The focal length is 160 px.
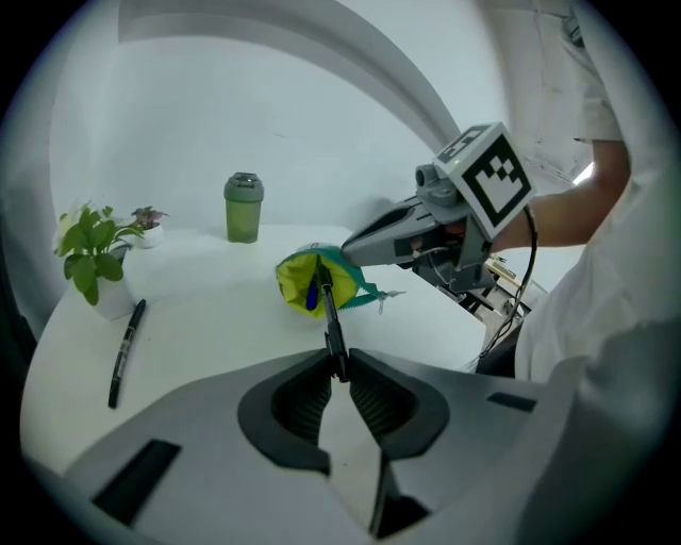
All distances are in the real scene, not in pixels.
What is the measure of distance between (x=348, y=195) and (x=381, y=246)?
62.4cm

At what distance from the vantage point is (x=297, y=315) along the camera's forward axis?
0.215m

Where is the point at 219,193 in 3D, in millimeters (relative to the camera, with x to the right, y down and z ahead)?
(-376, -243, 400)

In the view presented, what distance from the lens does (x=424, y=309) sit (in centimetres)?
31.0

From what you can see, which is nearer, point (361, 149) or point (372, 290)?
point (372, 290)

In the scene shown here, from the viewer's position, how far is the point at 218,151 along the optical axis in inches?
13.03

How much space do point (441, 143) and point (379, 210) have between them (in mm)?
706

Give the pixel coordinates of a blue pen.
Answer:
[311, 295]

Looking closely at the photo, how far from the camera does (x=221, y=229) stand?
370 mm

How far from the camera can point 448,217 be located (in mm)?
109

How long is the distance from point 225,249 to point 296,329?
9.80 inches

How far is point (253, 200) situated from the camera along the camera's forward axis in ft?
0.973

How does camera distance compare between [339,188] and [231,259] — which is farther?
[339,188]

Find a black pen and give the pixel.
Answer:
[331, 323]

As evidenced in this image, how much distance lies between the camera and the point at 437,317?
0.297m

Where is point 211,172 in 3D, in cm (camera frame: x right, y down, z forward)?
(-38.2, -29.1, 35.2)

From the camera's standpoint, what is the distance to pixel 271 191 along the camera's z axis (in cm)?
49.5

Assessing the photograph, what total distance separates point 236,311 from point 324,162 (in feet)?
1.927

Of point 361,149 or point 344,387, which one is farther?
point 361,149
